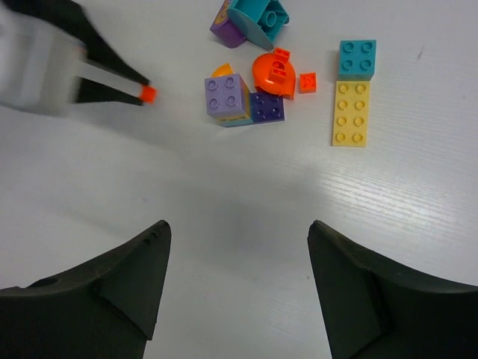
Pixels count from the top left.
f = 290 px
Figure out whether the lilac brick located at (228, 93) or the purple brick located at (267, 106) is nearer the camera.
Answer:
The lilac brick.
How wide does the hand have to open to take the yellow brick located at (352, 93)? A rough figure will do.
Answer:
Approximately 0.03 m.
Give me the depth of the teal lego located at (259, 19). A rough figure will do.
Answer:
Approximately 0.27 m.
